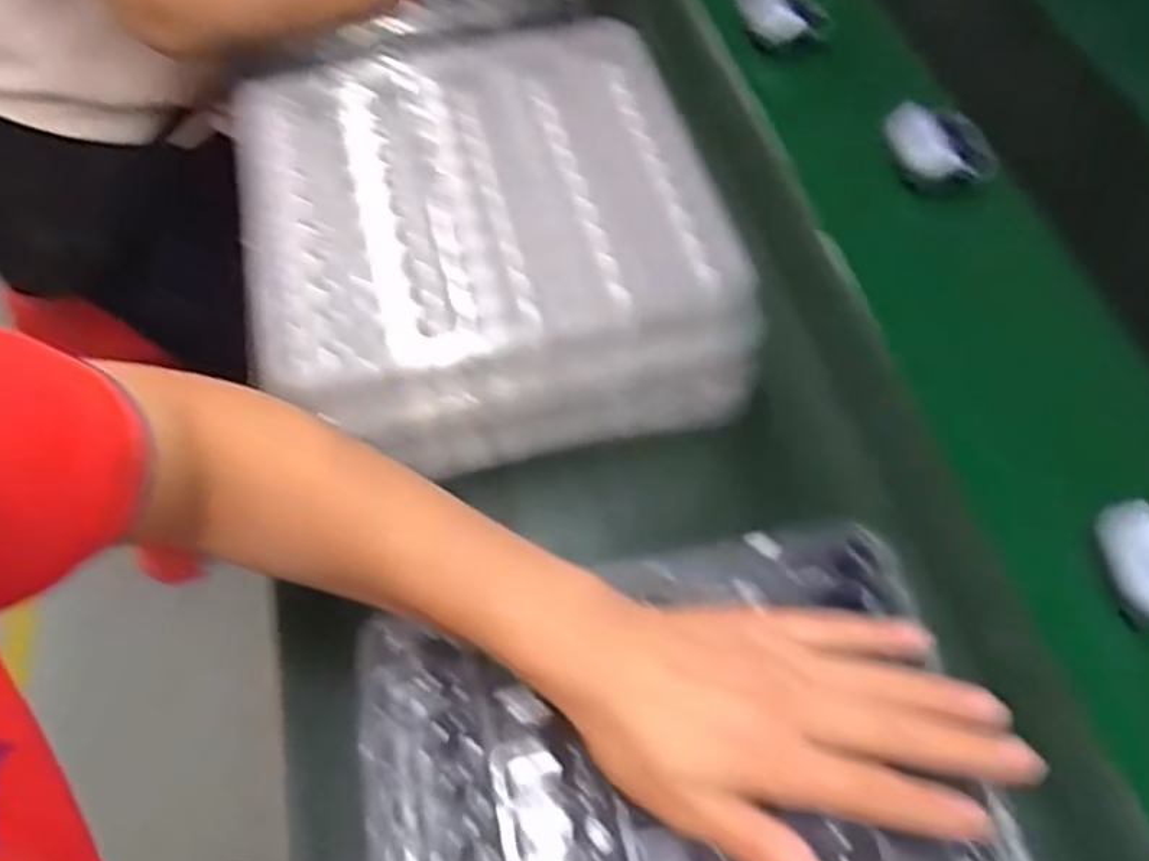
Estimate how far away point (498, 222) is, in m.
0.51
